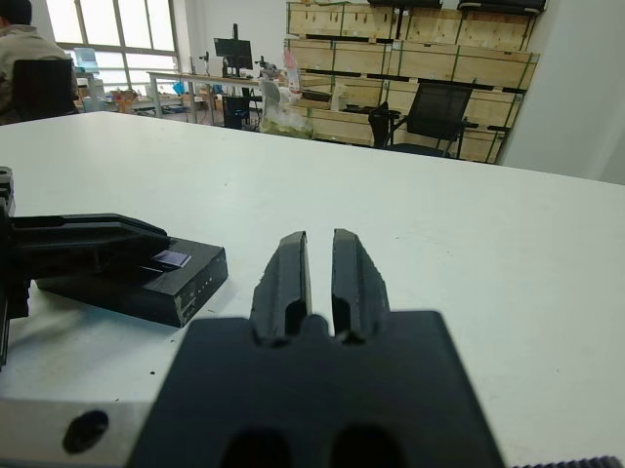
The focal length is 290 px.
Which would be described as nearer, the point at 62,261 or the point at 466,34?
the point at 62,261

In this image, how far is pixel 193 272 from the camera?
7.07 inches

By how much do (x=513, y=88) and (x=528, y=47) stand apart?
0.402 metres

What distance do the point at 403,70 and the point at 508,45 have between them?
0.908 meters

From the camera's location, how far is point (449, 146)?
92.40 inches

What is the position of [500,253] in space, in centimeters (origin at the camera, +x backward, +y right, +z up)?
(-28.8, 17.7, -0.3)

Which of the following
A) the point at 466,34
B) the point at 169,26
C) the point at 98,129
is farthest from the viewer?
the point at 169,26

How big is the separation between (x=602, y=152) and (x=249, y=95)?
11.443 ft

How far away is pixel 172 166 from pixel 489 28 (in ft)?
10.455

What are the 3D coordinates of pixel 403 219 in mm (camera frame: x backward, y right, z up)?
(-340, 95, 36)

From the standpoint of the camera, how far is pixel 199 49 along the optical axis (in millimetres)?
3801

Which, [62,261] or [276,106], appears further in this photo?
[276,106]

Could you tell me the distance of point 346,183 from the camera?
441mm

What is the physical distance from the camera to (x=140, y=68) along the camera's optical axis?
401.0cm

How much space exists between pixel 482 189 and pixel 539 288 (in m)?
0.274

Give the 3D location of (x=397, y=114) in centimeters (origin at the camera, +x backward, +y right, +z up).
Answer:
(-239.3, 62.2, 112.2)

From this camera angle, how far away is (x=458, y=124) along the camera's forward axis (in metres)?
2.229

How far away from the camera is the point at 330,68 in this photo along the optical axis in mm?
2828

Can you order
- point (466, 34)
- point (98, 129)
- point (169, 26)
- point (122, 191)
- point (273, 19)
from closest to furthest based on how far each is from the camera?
1. point (122, 191)
2. point (98, 129)
3. point (466, 34)
4. point (273, 19)
5. point (169, 26)

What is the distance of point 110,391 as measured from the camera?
0.133 m

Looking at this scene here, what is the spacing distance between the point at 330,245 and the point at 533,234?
0.804 feet

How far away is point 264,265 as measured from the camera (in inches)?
9.22

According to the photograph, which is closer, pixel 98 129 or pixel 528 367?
pixel 528 367
